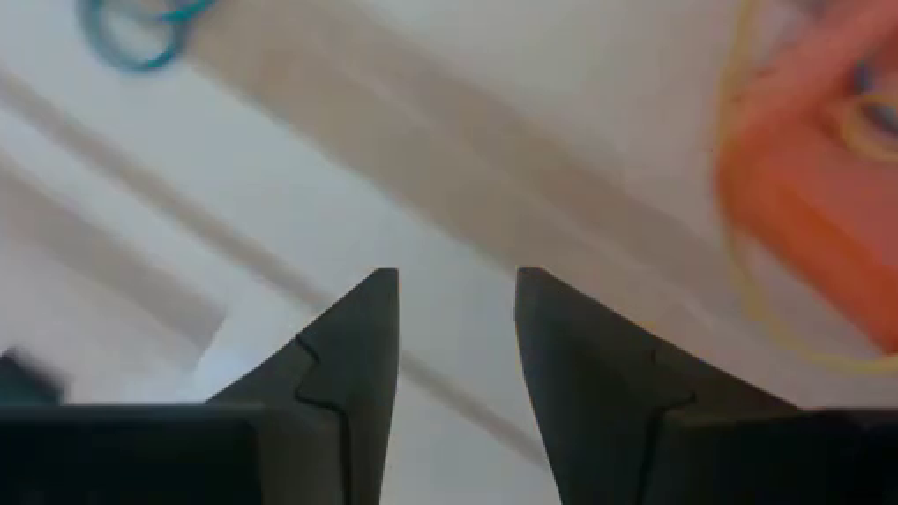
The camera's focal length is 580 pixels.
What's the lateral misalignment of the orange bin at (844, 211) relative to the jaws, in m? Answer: right: 0.092
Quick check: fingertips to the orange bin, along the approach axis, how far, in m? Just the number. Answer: 0.028
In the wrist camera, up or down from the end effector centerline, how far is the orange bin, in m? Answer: up: 0.004
